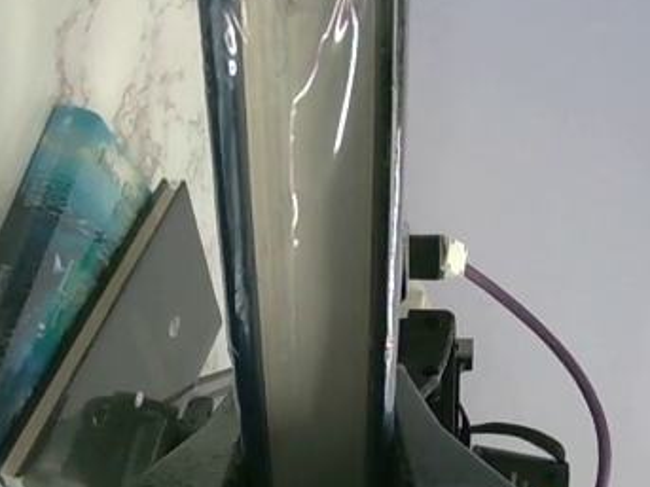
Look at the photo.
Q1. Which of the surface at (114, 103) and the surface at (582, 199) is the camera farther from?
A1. the surface at (582, 199)

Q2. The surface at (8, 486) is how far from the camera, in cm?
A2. around 34.7 cm

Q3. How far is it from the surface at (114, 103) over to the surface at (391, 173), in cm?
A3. around 41.4 cm

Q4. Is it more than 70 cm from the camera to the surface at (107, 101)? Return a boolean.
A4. false

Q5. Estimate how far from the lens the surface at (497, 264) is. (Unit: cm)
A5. around 83.5 cm

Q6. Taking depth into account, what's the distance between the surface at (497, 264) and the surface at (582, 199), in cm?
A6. around 11.6 cm

